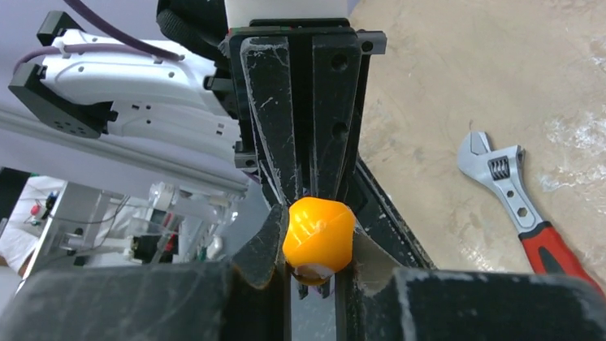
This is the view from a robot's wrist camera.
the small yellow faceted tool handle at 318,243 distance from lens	0.09 m
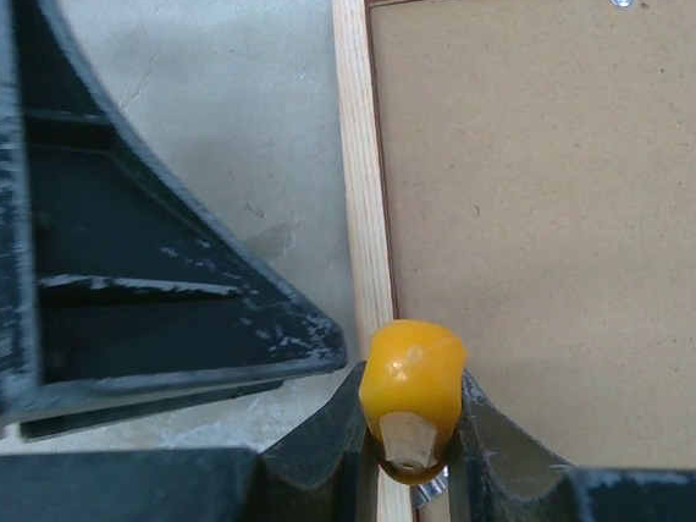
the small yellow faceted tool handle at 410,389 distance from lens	0.09 m
